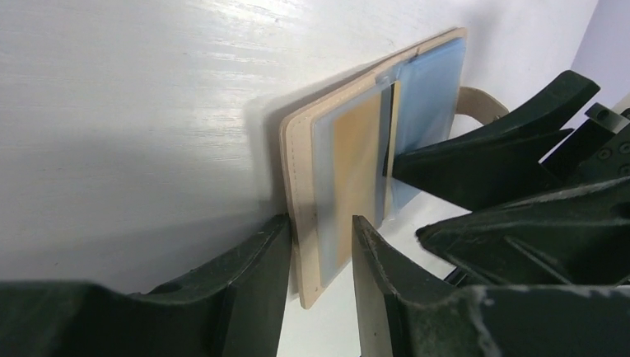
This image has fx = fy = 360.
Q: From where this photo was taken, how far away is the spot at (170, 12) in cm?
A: around 9.0 cm
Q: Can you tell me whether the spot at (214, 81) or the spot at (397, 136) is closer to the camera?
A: the spot at (214, 81)
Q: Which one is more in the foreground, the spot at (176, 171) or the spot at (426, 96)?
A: the spot at (176, 171)
